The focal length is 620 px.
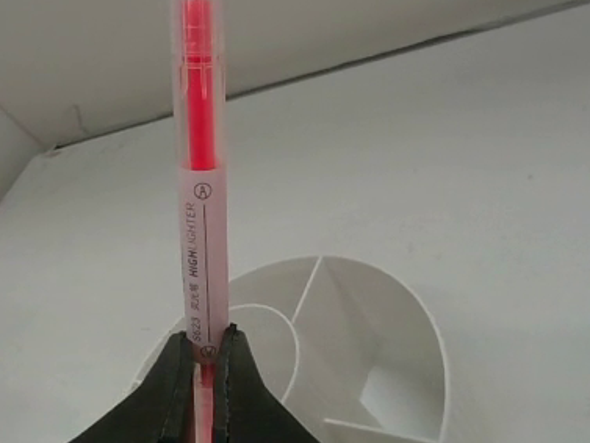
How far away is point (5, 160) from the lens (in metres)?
0.823

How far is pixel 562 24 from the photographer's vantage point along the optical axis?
0.454 metres

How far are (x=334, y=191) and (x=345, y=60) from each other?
18.5 centimetres

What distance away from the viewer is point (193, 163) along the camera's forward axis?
11.9 cm

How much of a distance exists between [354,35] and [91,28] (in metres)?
0.285

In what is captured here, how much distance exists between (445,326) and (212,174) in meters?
0.239

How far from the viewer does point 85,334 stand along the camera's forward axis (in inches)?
19.14

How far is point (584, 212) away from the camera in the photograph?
13.35 inches

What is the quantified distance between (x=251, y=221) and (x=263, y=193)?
29 millimetres

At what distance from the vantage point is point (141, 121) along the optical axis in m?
0.751

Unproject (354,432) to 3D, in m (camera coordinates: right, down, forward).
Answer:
(0.020, 0.070, 0.204)

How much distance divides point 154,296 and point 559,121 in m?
0.305

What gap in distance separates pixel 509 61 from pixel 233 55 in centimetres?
27.4

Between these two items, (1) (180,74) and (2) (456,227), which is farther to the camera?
(2) (456,227)

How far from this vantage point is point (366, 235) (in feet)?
1.334

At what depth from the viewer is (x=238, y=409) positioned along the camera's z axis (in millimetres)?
92

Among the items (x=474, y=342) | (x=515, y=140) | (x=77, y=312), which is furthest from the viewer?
(x=77, y=312)

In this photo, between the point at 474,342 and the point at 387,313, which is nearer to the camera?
the point at 387,313

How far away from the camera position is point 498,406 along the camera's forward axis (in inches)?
11.32

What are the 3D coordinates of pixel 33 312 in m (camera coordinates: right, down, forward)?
(-0.243, 0.084, 0.549)

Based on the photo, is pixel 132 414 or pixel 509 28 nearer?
pixel 132 414

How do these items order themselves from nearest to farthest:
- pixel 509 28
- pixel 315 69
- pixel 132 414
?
pixel 132 414
pixel 509 28
pixel 315 69

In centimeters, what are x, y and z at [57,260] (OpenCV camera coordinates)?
(-23.6, 3.8, 59.2)
